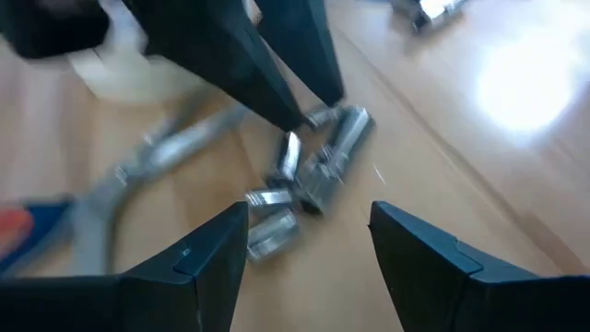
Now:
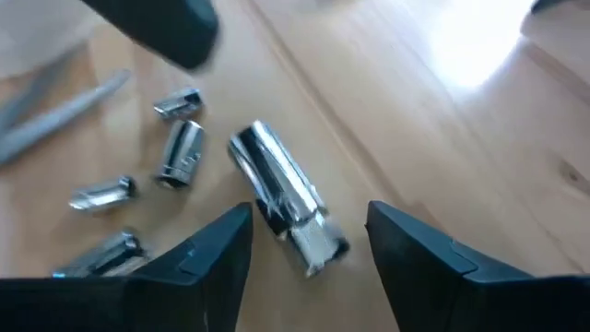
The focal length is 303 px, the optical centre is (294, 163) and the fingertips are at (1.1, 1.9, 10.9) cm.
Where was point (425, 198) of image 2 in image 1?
[536, 210]
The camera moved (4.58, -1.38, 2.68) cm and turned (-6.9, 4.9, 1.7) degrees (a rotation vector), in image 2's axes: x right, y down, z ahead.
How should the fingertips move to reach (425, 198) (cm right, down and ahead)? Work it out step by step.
Match in image 1: (536, 210)
Lens distortion: small
Corrected for the turn = (536, 210) rotated by (6.9, -4.9, -1.7) degrees = (495, 165)
Shift in x = 495 - 425 = 70 px
Pixels from centre = 495 - 294 = 201 px
Depth = (focal length × move right - pixels from centre × move ahead) / shift = (303 × 4.58 - 201 × 2.68) / 70 = (1387.74 - 538.68) / 70 = 849.06 / 70 = 12.1 cm
Right of the camera = (x - centre x) × depth / focal length = (425 - 294) × 12.1 / 303 = 5.2 cm
Down from the camera = (y - centre y) × depth / focal length = (198 - 163) × 12.1 / 303 = 1.4 cm
From the fingertips = (right, down, depth) - fingertips = (5.2, 1.4, 12.1) - (1.1, 1.9, 10.9) = (4.1, -0.5, 1.2) cm
Would the fingertips close on that exact spot? maybe
